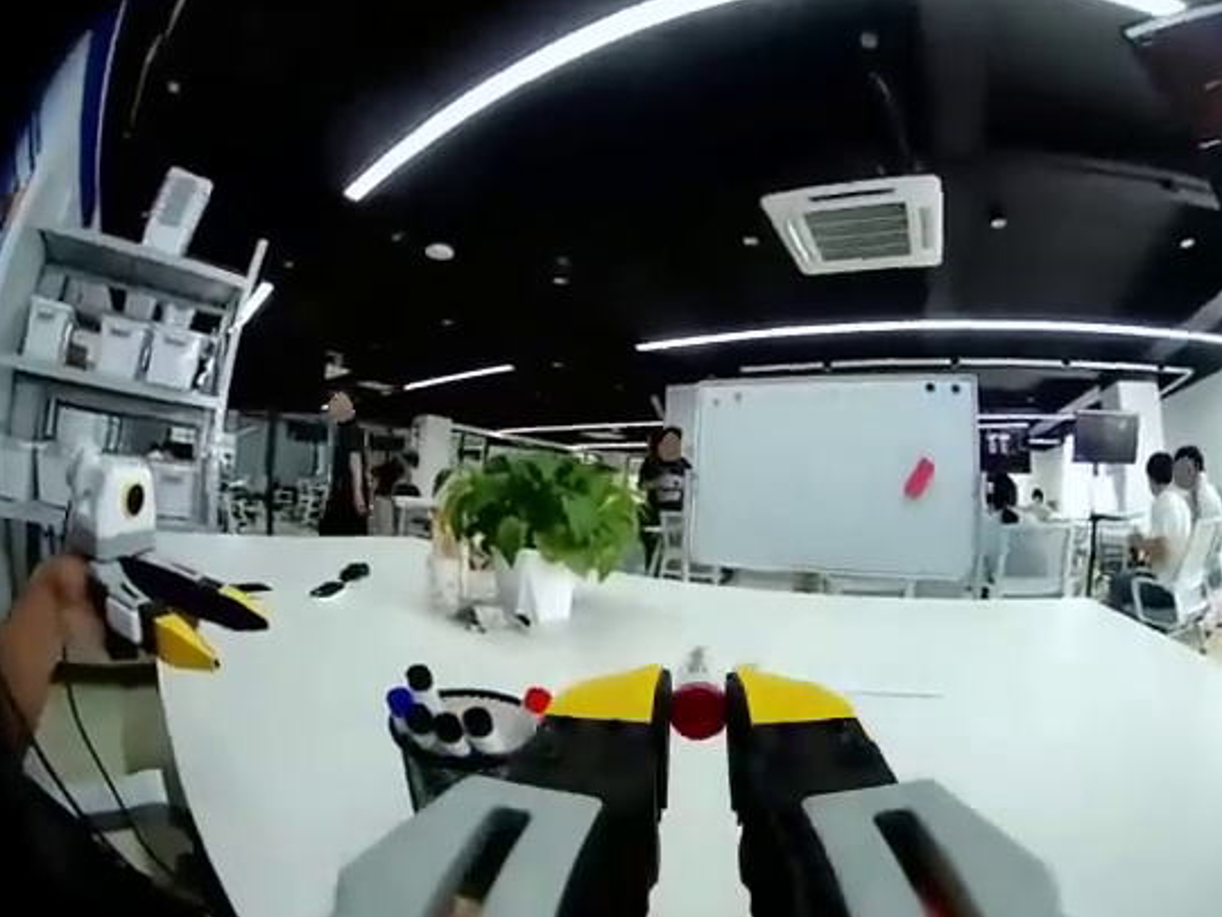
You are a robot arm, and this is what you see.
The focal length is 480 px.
When sorting by increasing size, is it an error if the plant comes earlier than the whiteboard located at (x=804, y=463)?
[A] yes
[B] no
[B] no
Suppose two copies of the whiteboard located at (x=804, y=463) slid sideways at the same speed in opposite directions. Which way, right or left, is the one that exits the photo first going?
[A] left
[B] right
[B] right
If someone subtracted the length of the plant from the length of the whiteboard located at (x=804, y=463) and got a positive number, did they make an error?
[A] yes
[B] no
[B] no
